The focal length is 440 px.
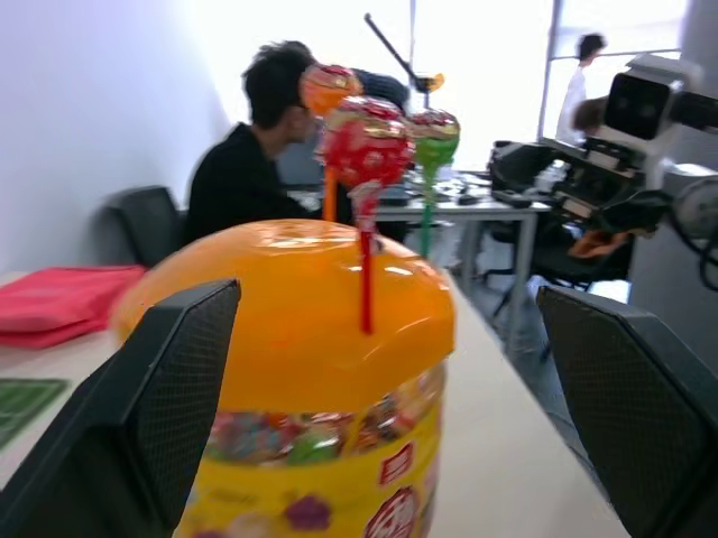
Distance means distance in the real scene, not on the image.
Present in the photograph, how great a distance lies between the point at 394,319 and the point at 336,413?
1.46 inches

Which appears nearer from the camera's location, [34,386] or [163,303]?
[163,303]

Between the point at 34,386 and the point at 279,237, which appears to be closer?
the point at 279,237

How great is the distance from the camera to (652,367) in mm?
65

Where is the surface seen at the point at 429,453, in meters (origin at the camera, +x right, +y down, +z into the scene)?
(0.029, 0.074, 0.178)

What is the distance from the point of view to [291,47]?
3.408 feet

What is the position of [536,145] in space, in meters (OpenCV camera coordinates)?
(0.134, -0.095, 0.329)

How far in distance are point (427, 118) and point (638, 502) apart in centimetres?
17.8

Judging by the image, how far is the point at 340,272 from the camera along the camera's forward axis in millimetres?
163

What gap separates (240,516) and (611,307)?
15.4 centimetres

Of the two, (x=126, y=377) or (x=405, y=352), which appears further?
(x=405, y=352)

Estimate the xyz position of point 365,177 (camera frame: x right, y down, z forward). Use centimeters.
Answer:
(0.2, -2.9, 13.6)

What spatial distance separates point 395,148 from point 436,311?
63mm

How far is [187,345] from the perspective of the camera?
0.240ft

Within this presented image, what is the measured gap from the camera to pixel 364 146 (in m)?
0.133

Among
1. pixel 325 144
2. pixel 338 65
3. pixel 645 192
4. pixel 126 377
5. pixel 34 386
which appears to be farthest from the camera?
pixel 34 386

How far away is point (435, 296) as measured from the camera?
17.0 cm

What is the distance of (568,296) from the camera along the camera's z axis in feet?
0.293

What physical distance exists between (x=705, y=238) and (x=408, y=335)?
1.064ft

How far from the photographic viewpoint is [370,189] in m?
0.138

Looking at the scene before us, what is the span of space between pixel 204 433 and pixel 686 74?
0.346 m

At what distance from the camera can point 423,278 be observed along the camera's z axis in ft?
0.580

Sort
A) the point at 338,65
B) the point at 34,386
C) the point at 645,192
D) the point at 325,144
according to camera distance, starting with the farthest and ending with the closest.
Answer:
the point at 34,386, the point at 645,192, the point at 338,65, the point at 325,144
